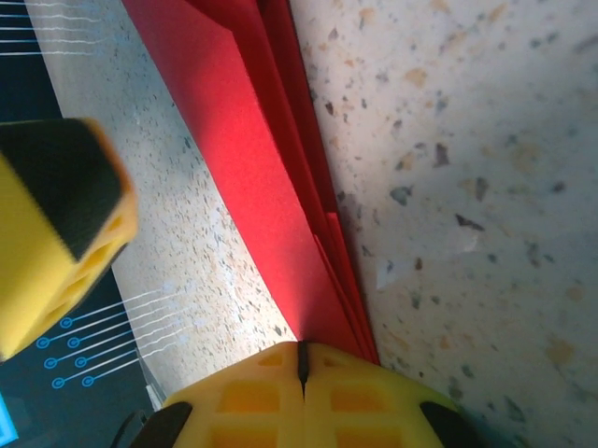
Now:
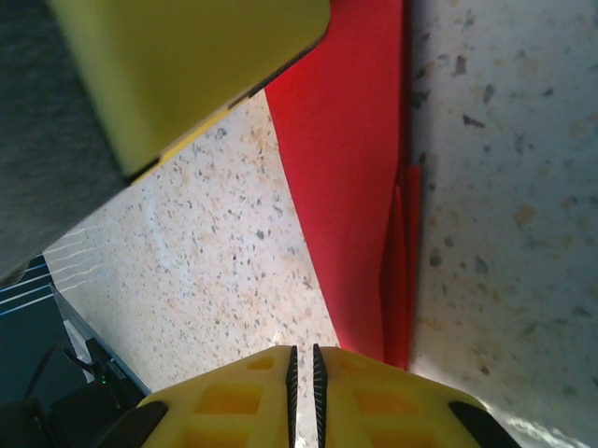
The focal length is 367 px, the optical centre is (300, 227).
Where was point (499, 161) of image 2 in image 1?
[511, 274]
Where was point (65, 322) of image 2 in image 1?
[148, 387]
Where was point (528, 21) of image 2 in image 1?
[511, 99]
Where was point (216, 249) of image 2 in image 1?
[245, 339]
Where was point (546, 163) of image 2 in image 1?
[576, 283]
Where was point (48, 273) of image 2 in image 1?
[134, 339]
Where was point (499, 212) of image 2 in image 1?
[524, 342]
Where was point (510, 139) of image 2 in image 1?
[520, 247]
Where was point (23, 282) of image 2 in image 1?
[114, 348]
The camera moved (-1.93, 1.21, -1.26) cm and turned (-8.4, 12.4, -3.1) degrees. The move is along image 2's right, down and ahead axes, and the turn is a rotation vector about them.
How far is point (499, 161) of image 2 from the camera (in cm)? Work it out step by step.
Same point in image 1: (511, 274)
Lens distortion: small
Without the rotation = (511, 274) rotated by (8.4, -12.4, 3.1) degrees = (413, 226)
Shift in x = 413 - 499 = -86 px
Pixels from centre = 413 - 300 = 113 px
Depth = (focal length * move right - pixels from centre * move ahead) / shift = (367 * (-1.93) - 113 * (-1.26)) / (-86) = (-708.31 - (-142.38)) / (-86) = -565.93 / (-86) = 6.6 cm
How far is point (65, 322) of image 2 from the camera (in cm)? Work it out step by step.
Same point in image 1: (148, 387)
Lens distortion: small
Without the rotation = (148, 387) rotated by (8.4, -12.4, 3.1) degrees = (48, 331)
Shift in x = 48 - 65 = -17 px
Pixels from centre = 48 - 300 = -252 px
Depth = (focal length * move right - pixels from centre * move ahead) / shift = (367 * (-1.93) - (-252) * (-1.26)) / (-17) = (-708.31 - 317.52) / (-17) = -1025.83 / (-17) = 60.3 cm
